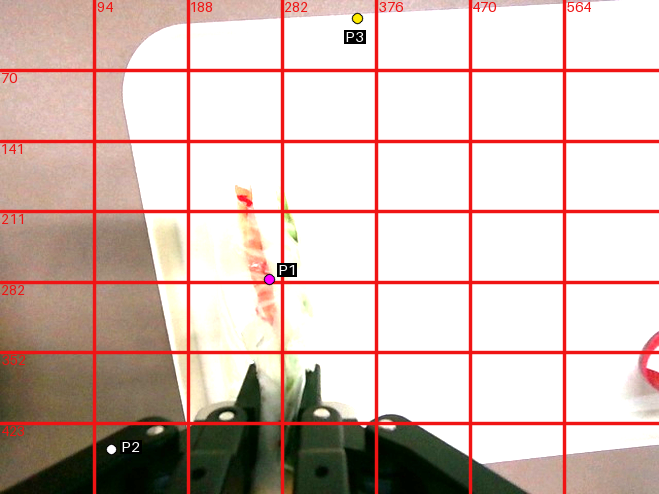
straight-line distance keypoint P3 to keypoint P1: 137mm
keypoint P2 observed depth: 101mm
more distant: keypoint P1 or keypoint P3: keypoint P3
